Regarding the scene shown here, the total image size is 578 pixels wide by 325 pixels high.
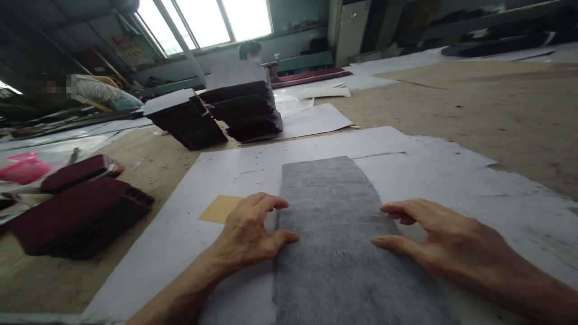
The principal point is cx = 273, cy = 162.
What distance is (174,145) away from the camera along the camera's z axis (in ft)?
1.91

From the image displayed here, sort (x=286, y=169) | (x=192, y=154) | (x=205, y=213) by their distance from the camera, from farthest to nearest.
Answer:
(x=192, y=154) > (x=286, y=169) > (x=205, y=213)

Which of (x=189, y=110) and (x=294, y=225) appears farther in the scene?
(x=189, y=110)

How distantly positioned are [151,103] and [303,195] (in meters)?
0.53

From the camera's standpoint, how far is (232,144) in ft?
1.70

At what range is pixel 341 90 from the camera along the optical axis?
0.72 meters

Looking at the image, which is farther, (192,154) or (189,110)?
(192,154)

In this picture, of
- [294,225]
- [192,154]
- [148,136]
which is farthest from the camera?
[148,136]

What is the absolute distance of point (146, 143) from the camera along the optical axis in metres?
0.63

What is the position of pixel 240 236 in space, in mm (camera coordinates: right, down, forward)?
(-37, 111, 163)

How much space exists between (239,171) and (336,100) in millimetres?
610

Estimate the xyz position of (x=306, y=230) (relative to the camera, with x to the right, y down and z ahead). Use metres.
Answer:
(0.048, 0.131, 0.212)

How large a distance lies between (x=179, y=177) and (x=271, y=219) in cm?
31.7

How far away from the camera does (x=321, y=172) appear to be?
0.31m

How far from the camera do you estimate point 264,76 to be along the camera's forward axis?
36.3 centimetres

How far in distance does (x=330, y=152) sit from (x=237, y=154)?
26.8 cm

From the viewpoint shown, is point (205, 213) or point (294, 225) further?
point (205, 213)

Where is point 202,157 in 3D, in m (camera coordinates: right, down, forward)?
(-0.233, -0.022, 0.473)

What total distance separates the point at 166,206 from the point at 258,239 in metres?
0.27

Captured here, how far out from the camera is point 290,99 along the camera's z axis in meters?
0.77

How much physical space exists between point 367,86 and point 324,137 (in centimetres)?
55.9

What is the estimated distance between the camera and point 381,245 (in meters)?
0.17

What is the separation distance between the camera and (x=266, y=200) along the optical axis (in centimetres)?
19.8
